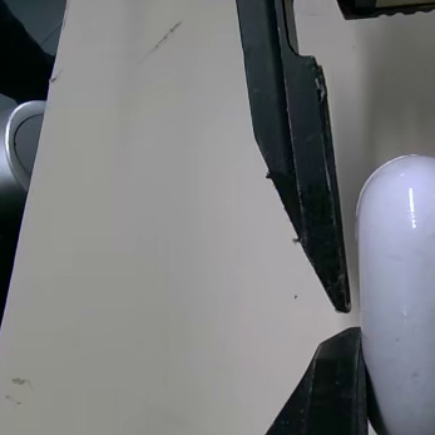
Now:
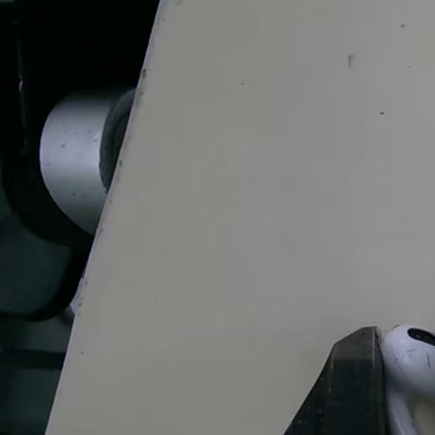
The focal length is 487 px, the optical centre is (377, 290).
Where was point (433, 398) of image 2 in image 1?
moved
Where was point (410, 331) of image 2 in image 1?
moved
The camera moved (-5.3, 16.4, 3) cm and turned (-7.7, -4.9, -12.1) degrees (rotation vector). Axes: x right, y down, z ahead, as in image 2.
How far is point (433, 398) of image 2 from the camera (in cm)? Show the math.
In image 1: it moved, so can't triangulate
Depth ≈ 9.0 cm
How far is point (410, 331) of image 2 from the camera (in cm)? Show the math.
In image 1: it moved, so can't triangulate
Depth ≈ 9.1 cm
